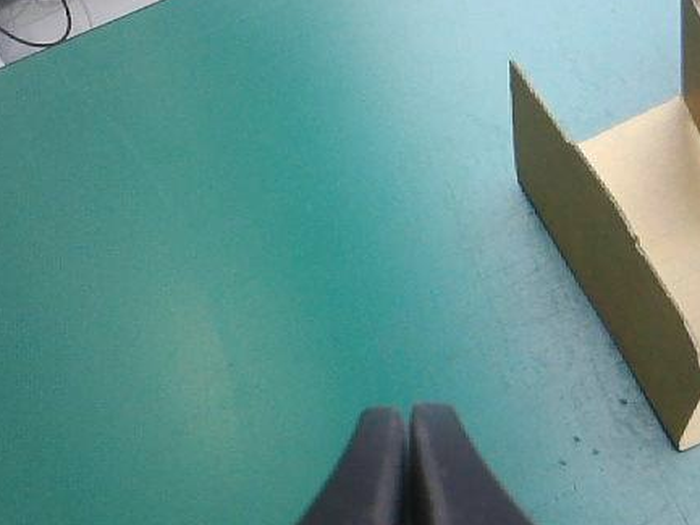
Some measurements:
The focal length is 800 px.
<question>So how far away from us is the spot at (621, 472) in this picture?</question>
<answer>379 mm</answer>
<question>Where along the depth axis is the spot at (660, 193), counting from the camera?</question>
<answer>436 mm</answer>
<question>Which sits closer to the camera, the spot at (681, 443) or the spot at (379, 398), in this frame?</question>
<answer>The spot at (681, 443)</answer>
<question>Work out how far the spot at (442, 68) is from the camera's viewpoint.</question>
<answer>527 mm</answer>
